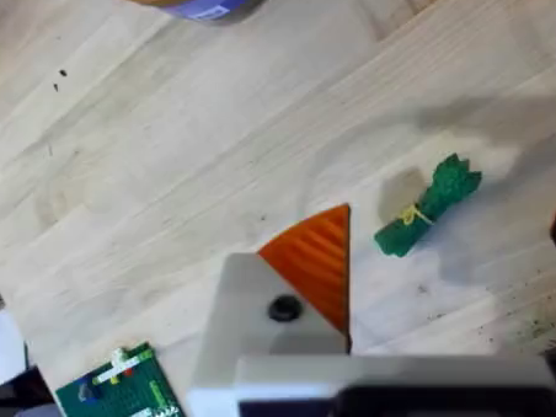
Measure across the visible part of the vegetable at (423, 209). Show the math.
Physical size: about 9.8 cm
Edges: (382, 251), (469, 164)
Size in pixels = sqrt((469 - 382)^2 + (251 - 164)^2) = 123 px
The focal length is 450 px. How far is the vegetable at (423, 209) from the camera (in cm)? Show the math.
Distance from the camera = focal length * physical size / size in pixels = 450 * 9.8 / 123 = 35.9 cm
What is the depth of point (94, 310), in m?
0.511
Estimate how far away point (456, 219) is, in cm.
37.1
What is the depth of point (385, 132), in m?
0.381
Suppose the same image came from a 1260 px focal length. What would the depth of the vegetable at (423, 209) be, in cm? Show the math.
Distance from the camera = focal length * physical size / size in pixels = 1260 * 9.8 / 123 = 100.4 cm
